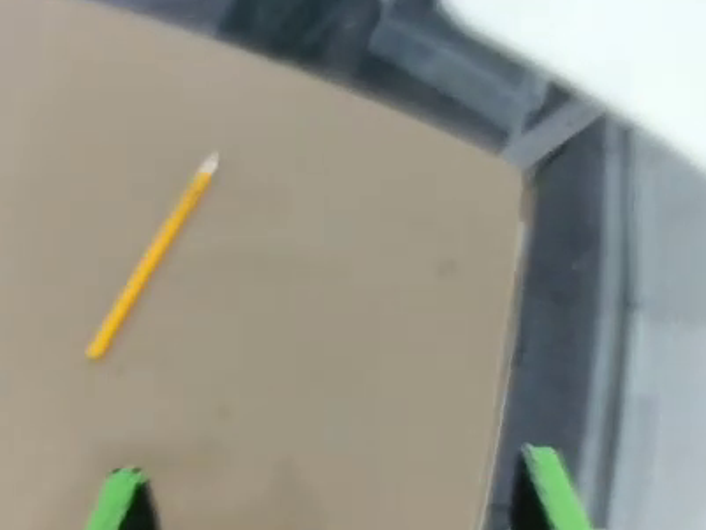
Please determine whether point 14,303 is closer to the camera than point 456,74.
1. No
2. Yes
2
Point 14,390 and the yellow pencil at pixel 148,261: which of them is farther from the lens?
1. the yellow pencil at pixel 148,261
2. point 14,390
1
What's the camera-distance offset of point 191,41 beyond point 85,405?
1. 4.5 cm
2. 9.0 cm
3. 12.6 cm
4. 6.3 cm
3
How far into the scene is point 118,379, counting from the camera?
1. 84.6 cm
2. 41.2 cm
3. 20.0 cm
2
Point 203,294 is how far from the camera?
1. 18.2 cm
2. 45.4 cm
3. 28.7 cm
2
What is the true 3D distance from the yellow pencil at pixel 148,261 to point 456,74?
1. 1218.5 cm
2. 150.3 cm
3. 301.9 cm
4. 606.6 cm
2
